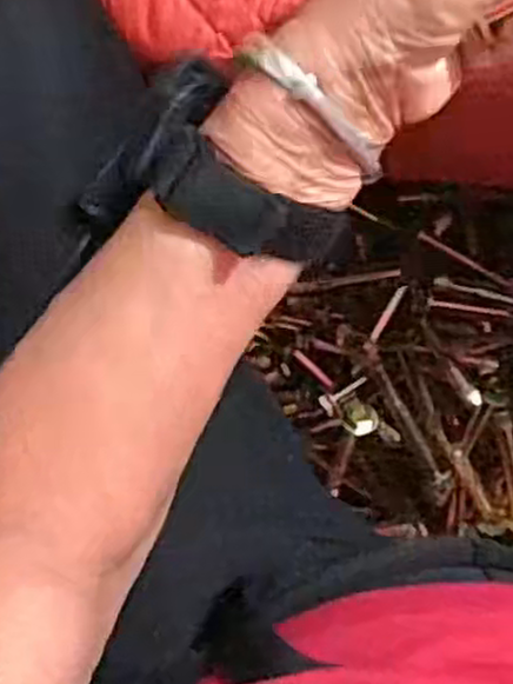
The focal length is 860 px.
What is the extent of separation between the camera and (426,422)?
596mm

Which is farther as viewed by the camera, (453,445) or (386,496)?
(386,496)

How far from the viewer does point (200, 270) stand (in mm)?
274

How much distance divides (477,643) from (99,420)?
16.2 centimetres

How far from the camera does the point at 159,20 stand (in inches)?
13.47

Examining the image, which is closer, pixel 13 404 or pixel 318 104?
pixel 318 104

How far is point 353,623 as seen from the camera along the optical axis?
34.1 centimetres

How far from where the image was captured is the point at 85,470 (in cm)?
28.5

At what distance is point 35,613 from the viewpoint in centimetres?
27.0

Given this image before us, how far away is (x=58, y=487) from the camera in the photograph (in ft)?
0.931

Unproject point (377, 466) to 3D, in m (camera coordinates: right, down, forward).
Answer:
(0.089, 0.093, 0.667)

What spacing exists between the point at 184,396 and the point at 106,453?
0.033 m

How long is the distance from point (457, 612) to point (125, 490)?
13.5 cm

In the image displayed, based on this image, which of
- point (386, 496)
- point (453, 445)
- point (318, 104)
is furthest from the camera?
point (386, 496)

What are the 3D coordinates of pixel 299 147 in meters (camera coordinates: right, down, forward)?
(0.013, -0.061, 0.268)

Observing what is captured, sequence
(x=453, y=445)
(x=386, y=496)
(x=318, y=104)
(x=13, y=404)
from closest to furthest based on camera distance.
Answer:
1. (x=318, y=104)
2. (x=13, y=404)
3. (x=453, y=445)
4. (x=386, y=496)

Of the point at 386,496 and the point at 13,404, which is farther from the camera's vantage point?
the point at 386,496

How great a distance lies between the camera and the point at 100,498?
290 mm

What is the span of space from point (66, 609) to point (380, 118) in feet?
0.616

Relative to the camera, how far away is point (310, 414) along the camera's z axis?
669 mm

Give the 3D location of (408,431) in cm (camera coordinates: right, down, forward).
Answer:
(10.2, 6.0, 60.0)

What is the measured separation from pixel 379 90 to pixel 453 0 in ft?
0.114
